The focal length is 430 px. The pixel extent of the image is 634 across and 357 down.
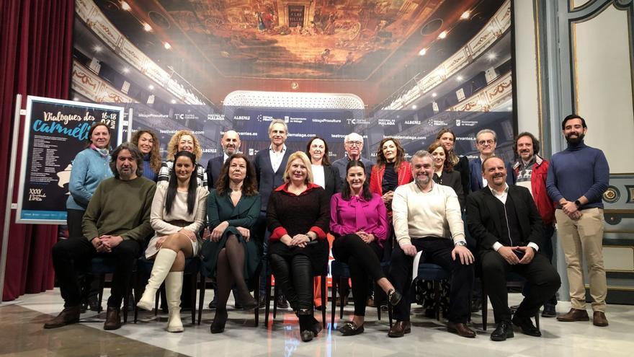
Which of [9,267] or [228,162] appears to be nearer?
[228,162]

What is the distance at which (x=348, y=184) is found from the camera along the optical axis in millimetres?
3166

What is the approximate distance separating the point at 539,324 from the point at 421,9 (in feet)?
13.7

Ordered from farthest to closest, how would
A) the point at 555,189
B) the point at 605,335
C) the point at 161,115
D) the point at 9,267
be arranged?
the point at 161,115
the point at 9,267
the point at 555,189
the point at 605,335

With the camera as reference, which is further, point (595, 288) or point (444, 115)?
point (444, 115)

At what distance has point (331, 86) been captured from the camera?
574 cm

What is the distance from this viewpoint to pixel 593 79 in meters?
4.45

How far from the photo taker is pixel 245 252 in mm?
2922

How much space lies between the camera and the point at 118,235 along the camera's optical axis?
3010 millimetres

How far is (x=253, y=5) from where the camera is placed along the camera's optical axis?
5625mm

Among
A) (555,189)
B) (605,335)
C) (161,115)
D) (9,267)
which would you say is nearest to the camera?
(605,335)

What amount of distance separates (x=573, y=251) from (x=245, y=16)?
15.1 feet

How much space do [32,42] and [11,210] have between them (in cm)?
174

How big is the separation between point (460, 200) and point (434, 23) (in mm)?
3238

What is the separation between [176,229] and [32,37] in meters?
3.03

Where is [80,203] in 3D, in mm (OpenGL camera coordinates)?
(-1843, -191, -3348)

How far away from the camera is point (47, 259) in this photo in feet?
15.0

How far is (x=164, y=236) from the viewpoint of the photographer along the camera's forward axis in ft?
9.68

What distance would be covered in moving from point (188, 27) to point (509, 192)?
176 inches

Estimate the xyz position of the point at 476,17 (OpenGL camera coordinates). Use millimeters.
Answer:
(2094, 2108, -5641)

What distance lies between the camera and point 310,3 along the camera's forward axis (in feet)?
18.5

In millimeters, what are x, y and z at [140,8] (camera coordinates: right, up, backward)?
(-2274, 2186, -5527)

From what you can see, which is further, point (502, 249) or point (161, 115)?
point (161, 115)
